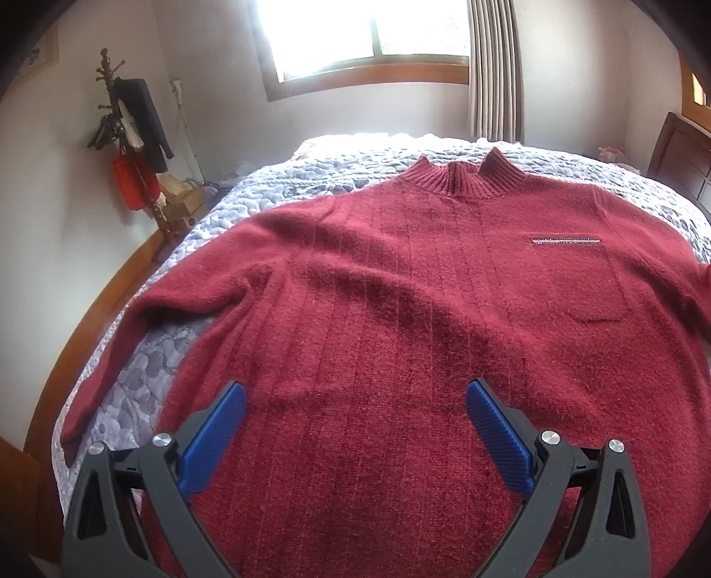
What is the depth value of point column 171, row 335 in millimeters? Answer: 192
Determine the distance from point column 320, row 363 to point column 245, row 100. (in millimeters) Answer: 2256
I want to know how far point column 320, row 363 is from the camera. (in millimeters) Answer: 167
